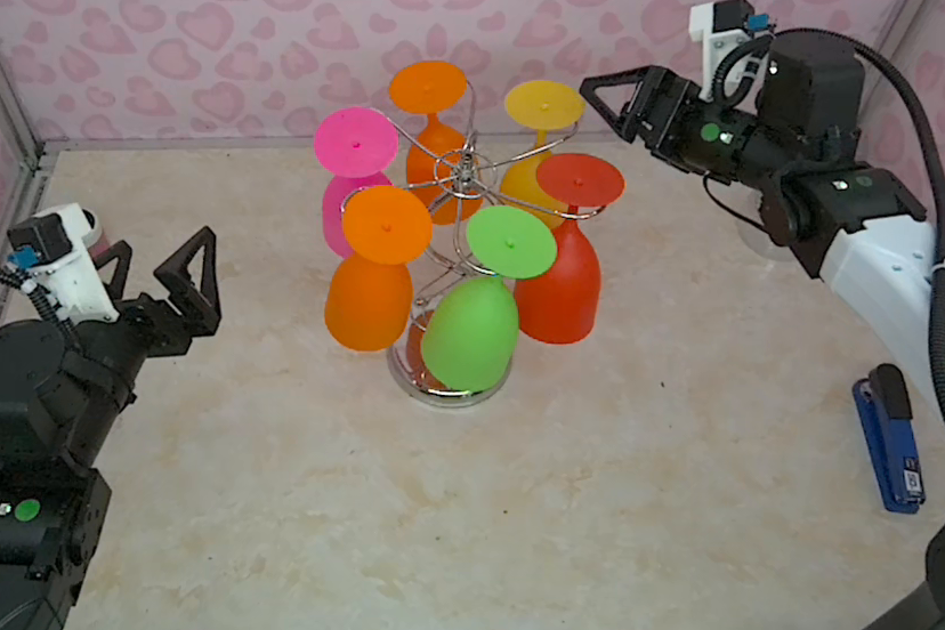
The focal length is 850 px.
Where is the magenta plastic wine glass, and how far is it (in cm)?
(355, 146), 76.7 cm
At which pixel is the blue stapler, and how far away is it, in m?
(880, 397), 0.926 m
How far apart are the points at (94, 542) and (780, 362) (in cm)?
77.8
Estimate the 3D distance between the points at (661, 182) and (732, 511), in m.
0.46
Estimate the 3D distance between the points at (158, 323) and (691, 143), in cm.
45.0
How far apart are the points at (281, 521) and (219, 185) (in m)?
0.49
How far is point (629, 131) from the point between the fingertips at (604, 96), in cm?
9.5
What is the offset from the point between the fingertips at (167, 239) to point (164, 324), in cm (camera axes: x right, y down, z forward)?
2.0, 6.2, -8.1
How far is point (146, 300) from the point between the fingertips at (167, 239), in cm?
10.7
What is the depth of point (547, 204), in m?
0.72
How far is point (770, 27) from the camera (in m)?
0.71
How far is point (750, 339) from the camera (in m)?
1.04
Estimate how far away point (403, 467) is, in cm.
91.9
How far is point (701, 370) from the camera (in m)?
1.00
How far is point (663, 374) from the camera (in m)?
0.99
